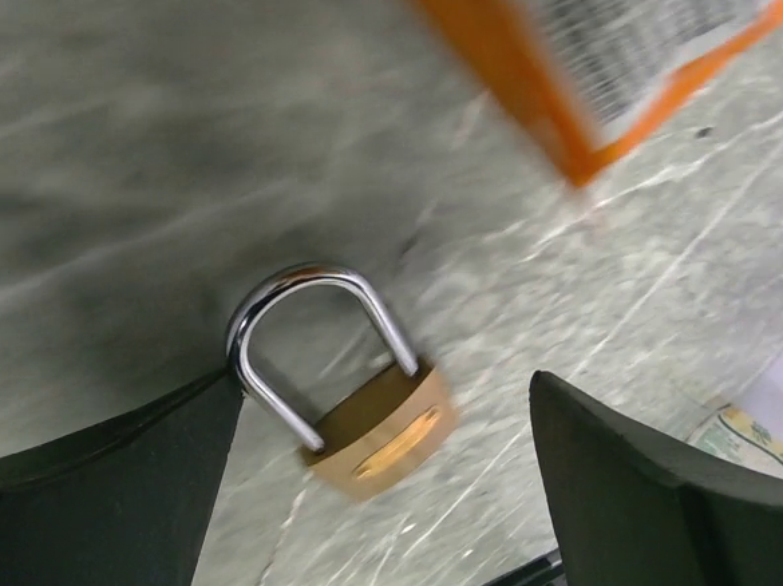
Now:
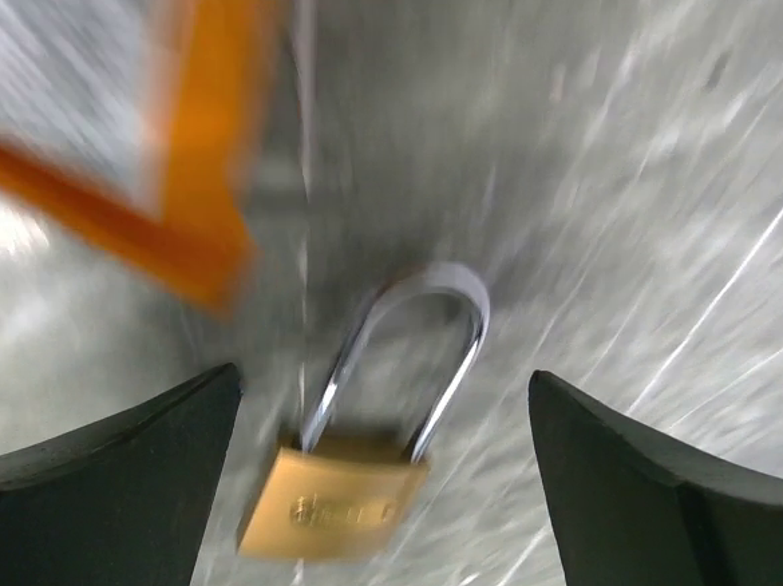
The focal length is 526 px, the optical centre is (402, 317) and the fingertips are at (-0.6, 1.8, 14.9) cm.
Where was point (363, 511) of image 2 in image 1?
[403, 438]
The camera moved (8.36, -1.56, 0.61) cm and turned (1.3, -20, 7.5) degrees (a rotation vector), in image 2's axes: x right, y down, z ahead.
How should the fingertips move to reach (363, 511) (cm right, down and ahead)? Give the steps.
Match in image 1: (403, 438)
Lens distortion: small
With the camera's turn undone = (403, 438) rotated by (-1.3, 20, -7.5) degrees = (613, 446)
Parallax in x = 613 - 363 = 250 px
Pixels from centre = 613 - 402 = 211 px
Depth = (focal length * move right - pixels from centre * move ahead) / parallax = (526 * 8.36 - 211 * 0.61) / 250 = (4397.36 - 128.71) / 250 = 4268.65 / 250 = 17.1 cm
Right of the camera = (x - centre x) * depth / focal length = (363 - 402) * 17.1 / 526 = -1.3 cm
Down from the camera = (y - centre y) * depth / focal length = (511 - 317) * 17.1 / 526 = 6.3 cm
Offset = (right, down, depth) - fingertips = (-1.3, 6.3, 17.1) - (-0.6, 1.8, 14.9) = (-0.7, 4.5, 2.2) cm
Between the fingers? no
